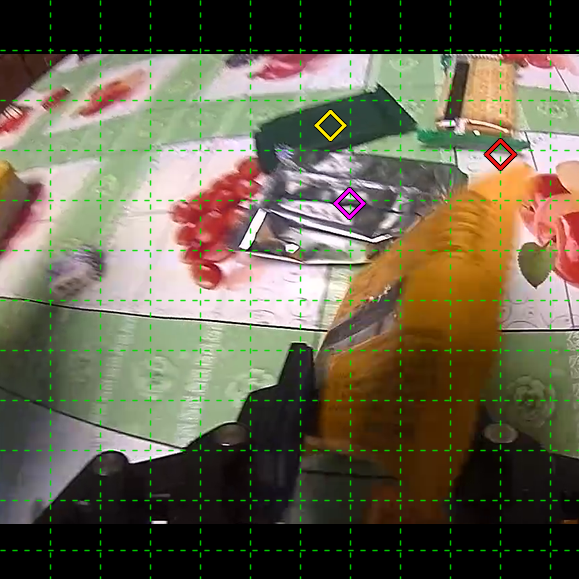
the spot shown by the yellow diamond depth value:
24 centimeters
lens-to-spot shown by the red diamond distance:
20 centimeters
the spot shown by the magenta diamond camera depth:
18 centimeters
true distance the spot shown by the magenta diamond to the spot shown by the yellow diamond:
9 centimeters
